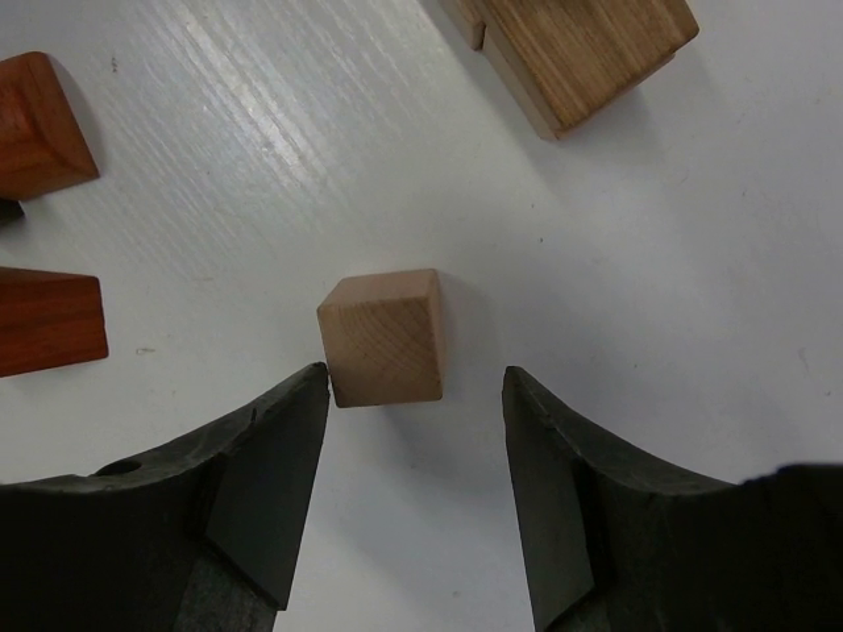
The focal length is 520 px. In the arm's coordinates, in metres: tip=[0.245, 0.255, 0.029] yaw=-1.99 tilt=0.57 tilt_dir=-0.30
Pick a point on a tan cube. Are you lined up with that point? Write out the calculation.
Tan cube: pixel (378, 319)
Spot straight below the gripper: (413, 377)
Offset right in the picture ≈ -0.008 m
Offset up in the picture ≈ 0.021 m
Picture right, in the arm's axes = (cos(yaw), sin(yaw)) = (cos(-1.99), sin(-1.99)) = (-0.407, -0.913)
Picture up, in the arm's axes = (-sin(yaw), cos(yaw)) = (0.913, -0.407)
Move = offset right × picture right + offset up × picture up = -0.008 × (-0.407, -0.913) + 0.021 × (0.913, -0.407) = (0.022, -0.001) m
Target = tip + move = (0.245, 0.255) + (0.022, -0.001) = (0.267, 0.254) m
Distance to move = √(0.022² + (-0.001)²) = 0.022 m
Lined up (within 0.02 m)? 0.022 ≥ 0.02, so no
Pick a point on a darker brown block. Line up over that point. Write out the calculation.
Darker brown block: pixel (50, 310)
Spot straight below the gripper: (413, 377)
Offset right in the picture ≈ -0.117 m
Offset up in the picture ≈ 0.015 m
Picture right, in the arm's axes = (cos(yaw), sin(yaw)) = (cos(-1.99), sin(-1.99)) = (-0.407, -0.913)
Picture up, in the arm's axes = (-sin(yaw), cos(yaw)) = (0.913, -0.407)
Move = offset right × picture right + offset up × picture up = -0.117 × (-0.407, -0.913) + 0.015 × (0.913, -0.407) = (0.061, 0.101) m
Target = tip + move = (0.245, 0.255) + (0.061, 0.101) = (0.306, 0.356) m
Distance to move = √(0.061² + 0.101²) = 0.118 m
Already lined up (within 0.02 m)? 0.118 ≥ 0.02, so no
